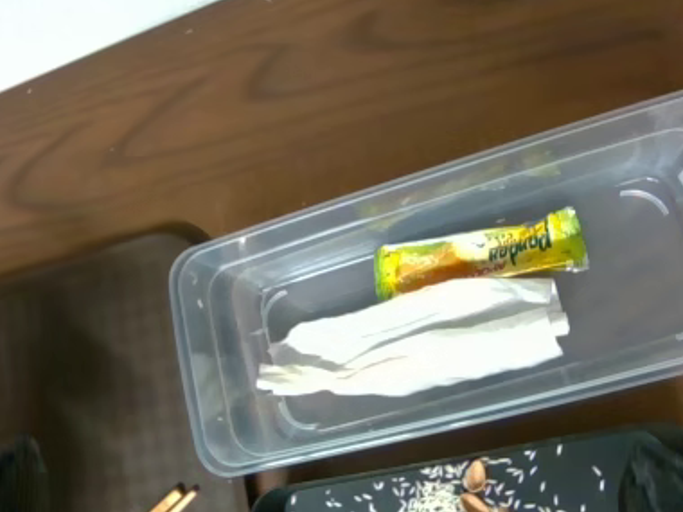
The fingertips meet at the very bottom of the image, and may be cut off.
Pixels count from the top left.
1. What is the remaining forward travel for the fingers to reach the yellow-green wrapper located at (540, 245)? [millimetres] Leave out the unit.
268
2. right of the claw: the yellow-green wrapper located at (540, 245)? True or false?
True.
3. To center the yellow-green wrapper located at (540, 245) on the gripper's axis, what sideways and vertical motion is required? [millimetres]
right: 132 and down: 62
